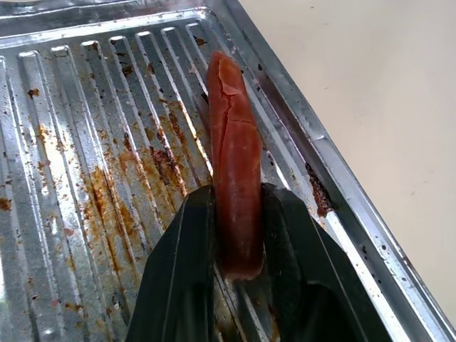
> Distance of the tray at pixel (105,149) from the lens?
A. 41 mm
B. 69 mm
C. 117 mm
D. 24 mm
C.
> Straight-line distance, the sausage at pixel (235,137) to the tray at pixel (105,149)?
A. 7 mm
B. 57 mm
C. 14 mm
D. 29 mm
B.
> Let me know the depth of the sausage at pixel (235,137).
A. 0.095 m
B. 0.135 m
A.
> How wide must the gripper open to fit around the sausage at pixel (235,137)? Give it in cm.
1.6 cm
